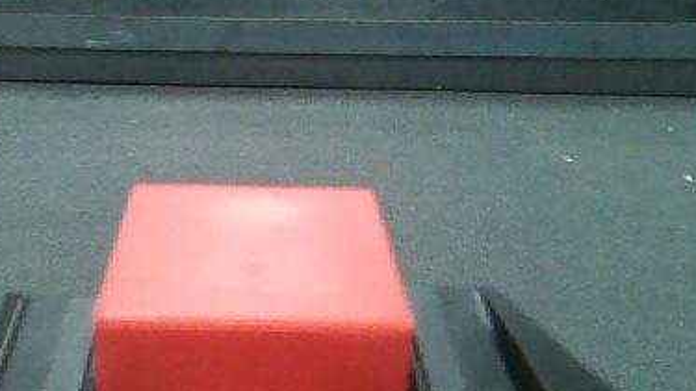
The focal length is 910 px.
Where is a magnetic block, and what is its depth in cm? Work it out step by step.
Position in the image: (253, 317)
Edges: (94, 373), (408, 381)
Apparent size = √((408 − 94)² + (381 − 373)²) = 314 px
Physical size ≈ 3.2 cm
Depth = focal length × physical size ÷ apparent size = 910 × 3.2 ÷ 314 = 9.3 cm
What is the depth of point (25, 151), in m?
0.836
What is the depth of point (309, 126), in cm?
87.9
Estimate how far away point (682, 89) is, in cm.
93.1
